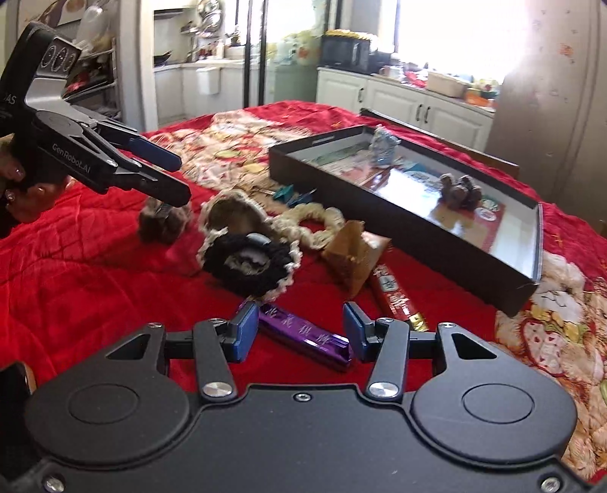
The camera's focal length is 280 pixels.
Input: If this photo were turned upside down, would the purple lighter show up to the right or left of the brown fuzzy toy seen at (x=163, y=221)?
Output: Left.
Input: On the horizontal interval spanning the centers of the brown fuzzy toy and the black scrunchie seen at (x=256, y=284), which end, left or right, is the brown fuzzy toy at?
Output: Left.
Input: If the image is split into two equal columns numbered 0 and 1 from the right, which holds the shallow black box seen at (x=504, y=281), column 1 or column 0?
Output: Column 0.
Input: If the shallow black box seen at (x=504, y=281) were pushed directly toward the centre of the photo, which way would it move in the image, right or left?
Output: Left.
